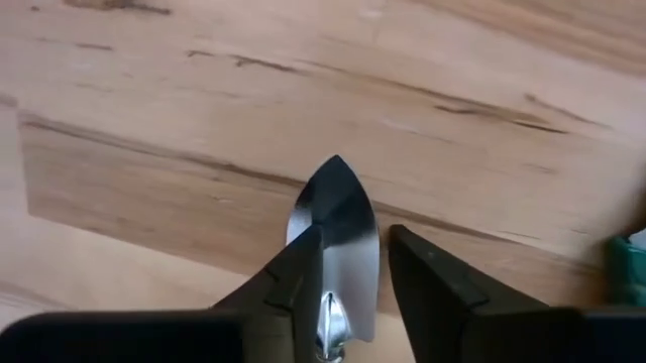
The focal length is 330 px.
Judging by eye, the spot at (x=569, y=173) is 9.8 cm from the camera.
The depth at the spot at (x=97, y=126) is 10.2 cm.
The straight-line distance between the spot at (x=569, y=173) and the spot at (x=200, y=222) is 12.0 cm.
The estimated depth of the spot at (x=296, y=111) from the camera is 9.6 cm.
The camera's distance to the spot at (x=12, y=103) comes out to 10.1 cm.
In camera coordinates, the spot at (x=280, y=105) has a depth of 9.5 cm.
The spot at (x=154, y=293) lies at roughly 13.0 cm from the camera.
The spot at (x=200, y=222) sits 11.4 cm from the camera.
